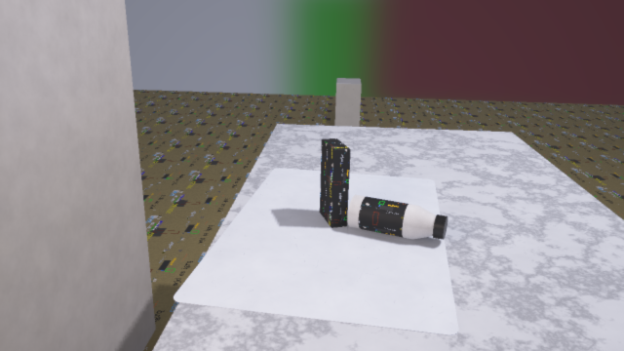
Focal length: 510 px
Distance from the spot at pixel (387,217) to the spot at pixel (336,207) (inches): 2.8 inches
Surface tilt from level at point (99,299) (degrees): 90°
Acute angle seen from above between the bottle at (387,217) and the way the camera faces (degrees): 67°
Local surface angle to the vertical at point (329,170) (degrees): 0°
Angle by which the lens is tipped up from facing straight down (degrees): 71°
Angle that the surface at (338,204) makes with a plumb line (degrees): 0°
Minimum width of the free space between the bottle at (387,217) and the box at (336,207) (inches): 0.2 inches
